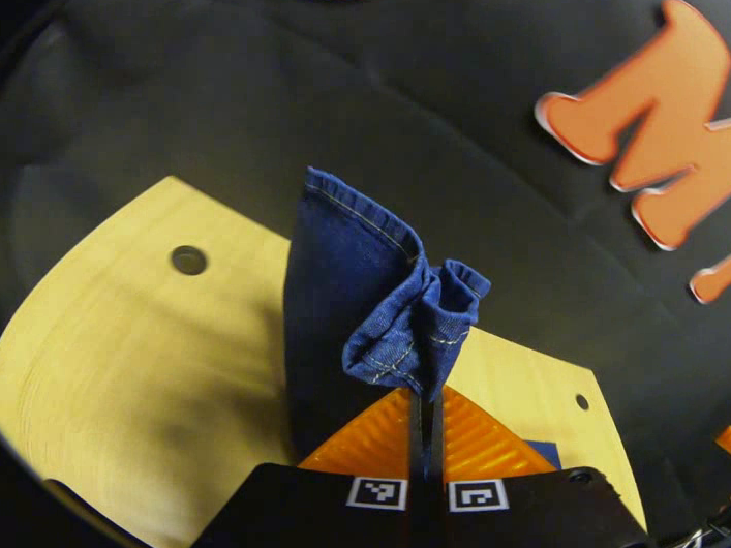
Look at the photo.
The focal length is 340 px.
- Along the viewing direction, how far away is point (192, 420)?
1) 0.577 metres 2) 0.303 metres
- 2) 0.303 metres
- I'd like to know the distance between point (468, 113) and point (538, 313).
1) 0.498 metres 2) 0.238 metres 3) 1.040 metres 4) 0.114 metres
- 1) 0.498 metres
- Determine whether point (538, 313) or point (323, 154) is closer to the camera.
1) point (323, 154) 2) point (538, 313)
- 1) point (323, 154)
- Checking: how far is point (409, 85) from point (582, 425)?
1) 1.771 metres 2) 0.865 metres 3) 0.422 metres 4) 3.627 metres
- 2) 0.865 metres
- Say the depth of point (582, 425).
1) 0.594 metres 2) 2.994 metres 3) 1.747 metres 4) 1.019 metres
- 1) 0.594 metres
